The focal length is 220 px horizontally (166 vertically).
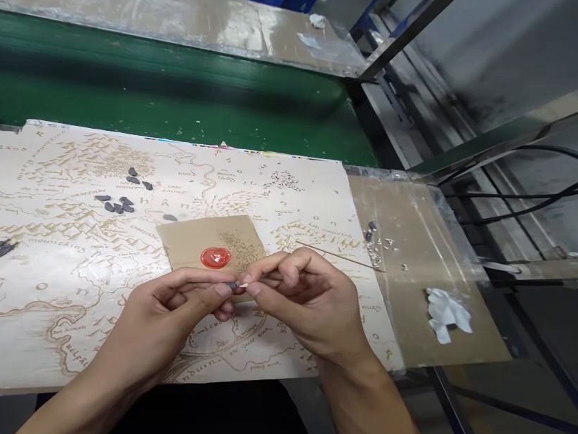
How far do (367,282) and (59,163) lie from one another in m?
0.51

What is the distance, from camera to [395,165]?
645 millimetres

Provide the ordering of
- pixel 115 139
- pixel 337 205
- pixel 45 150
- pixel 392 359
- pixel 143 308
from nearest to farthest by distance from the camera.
pixel 143 308, pixel 45 150, pixel 115 139, pixel 392 359, pixel 337 205

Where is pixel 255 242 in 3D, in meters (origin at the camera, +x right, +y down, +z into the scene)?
(-0.045, 0.049, 0.324)

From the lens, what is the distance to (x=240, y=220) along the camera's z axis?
326 mm

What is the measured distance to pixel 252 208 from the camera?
356mm

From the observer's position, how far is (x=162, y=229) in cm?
25.9

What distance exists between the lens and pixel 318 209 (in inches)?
16.67

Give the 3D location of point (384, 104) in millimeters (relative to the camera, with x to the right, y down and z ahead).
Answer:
(217, -374, 722)

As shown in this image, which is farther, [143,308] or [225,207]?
[225,207]

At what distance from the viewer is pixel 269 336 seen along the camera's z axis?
0.908 ft

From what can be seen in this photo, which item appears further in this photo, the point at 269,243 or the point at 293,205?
the point at 293,205

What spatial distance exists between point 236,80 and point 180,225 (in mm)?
489

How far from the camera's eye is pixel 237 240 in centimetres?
30.9

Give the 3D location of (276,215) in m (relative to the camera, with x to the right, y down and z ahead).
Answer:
(-0.019, -0.004, 0.373)

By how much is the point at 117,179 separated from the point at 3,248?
0.18 meters

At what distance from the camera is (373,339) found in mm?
357

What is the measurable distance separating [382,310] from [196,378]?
28.7 centimetres

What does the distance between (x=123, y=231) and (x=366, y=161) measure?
0.52m

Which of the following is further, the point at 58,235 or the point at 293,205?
the point at 293,205

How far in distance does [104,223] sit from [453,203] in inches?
26.77

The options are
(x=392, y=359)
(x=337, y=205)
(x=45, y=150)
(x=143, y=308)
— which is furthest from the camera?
(x=337, y=205)

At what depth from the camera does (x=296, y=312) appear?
185 millimetres
